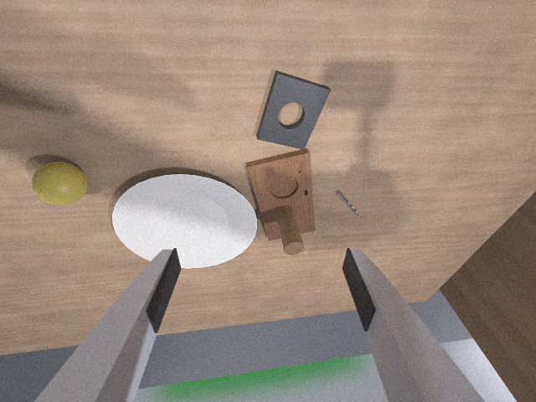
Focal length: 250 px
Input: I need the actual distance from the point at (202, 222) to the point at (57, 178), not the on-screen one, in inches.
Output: 6.6
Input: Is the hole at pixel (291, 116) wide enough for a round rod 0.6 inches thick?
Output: Yep.
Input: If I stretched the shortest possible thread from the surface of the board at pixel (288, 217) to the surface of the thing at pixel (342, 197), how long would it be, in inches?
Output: 1.4
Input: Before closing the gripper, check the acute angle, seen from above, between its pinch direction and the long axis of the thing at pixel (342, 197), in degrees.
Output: 49
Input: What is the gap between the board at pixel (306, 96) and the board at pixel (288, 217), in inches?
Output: 0.2
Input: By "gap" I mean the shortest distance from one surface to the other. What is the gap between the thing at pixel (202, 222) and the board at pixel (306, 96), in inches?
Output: 2.7
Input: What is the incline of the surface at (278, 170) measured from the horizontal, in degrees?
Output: 0
